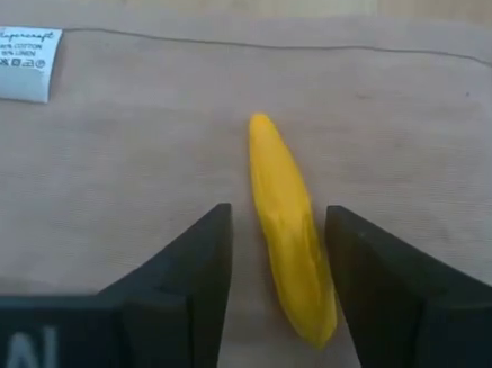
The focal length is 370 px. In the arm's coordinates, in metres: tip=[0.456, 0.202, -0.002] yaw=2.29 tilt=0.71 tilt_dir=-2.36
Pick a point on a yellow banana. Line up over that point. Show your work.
Yellow banana: pixel (291, 233)
Going straight down, the gripper lands at: (283, 225)
Gap right in the image ≈ 0.002 m
Gap up in the image ≈ -0.003 m
Image right, in the arm's axes = (cos(yaw), sin(yaw)) = (cos(2.29), sin(2.29)) = (-0.659, 0.752)
Image up, in the arm's axes = (-sin(yaw), cos(yaw)) = (-0.752, -0.659)
Move = gap right · image right + gap up · image up = 0.002 · (-0.659, 0.752) + (-0.003) · (-0.752, -0.659) = (0.001, 0.003) m
Goal = tip + move = (0.456, 0.202) + (0.001, 0.003) = (0.457, 0.205) m
Length of the move = √(0.001² + 0.003²) = 0.003 m
Already lined up (within 0.02 m)? 0.003 < 0.02, so yes
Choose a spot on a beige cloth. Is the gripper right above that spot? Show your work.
Beige cloth: pixel (115, 188)
Going straight down, the gripper lands at: (283, 225)
Gap right in the image ≈ -0.052 m
Gap up in the image ≈ 0.012 m
Image right, in the arm's axes = (cos(yaw), sin(yaw)) = (cos(2.29), sin(2.29)) = (-0.659, 0.752)
Image up, in the arm's axes = (-sin(yaw), cos(yaw)) = (-0.752, -0.659)
Move = gap right · image right + gap up · image up = -0.052 · (-0.659, 0.752) + 0.012 · (-0.752, -0.659) = (0.025, -0.047) m
Goal = tip + move = (0.456, 0.202) + (0.025, -0.047) = (0.481, 0.155) m
Length of the move = √(0.025² + (-0.047)²) = 0.053 m
Lined up (within 0.02 m)? 0.053 ≥ 0.02, so no
